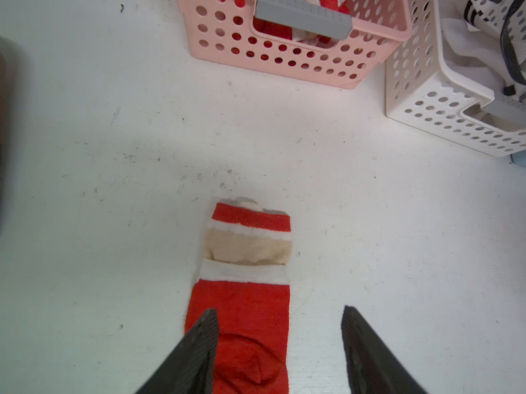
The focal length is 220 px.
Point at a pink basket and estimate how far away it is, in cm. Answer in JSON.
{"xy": [223, 36], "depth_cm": 20.1}
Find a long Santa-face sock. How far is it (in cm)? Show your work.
Location: (243, 286)
Edge pixels: (191, 297), (289, 299)
Size in the image = sqrt((289 - 191)**2 + (299 - 297)**2) = 98 px
Physical size ~ 8.0 cm
Distance = focal length * physical size / size in the image = 220 * 8.0 / 98 = 18.0 cm
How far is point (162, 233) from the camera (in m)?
0.183
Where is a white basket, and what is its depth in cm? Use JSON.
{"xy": [431, 95], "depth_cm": 23.2}
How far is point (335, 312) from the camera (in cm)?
20.5
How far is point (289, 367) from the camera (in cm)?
18.5
